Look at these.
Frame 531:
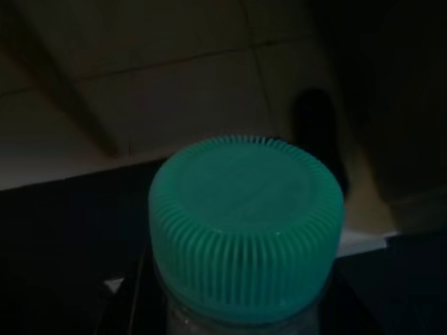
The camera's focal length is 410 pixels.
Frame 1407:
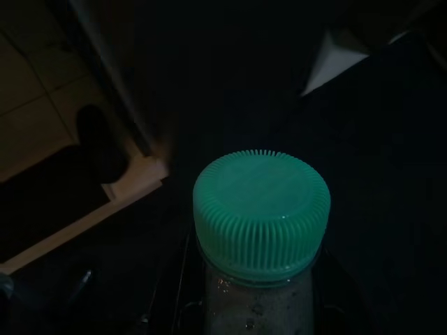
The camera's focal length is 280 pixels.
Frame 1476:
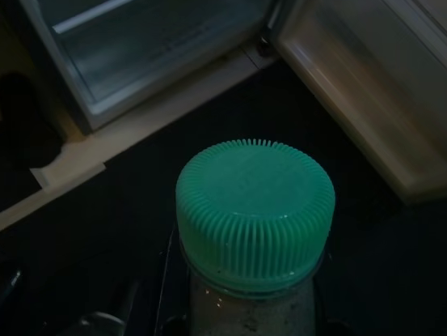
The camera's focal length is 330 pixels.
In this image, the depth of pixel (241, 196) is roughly 64 mm.
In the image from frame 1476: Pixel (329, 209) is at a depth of 66 mm.
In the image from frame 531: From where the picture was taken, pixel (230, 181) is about 70 mm away.
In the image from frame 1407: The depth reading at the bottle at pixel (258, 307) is 67 mm.
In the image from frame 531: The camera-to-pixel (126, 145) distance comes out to 546 mm.
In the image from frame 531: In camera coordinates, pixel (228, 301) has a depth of 63 mm.
